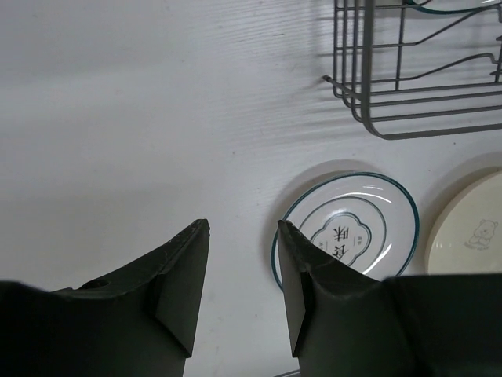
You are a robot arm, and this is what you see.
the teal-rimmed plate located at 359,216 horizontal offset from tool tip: Right: 13.0 cm.
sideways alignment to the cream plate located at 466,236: Right: 28.4 cm.
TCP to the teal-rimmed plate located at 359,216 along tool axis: 12.1 cm.
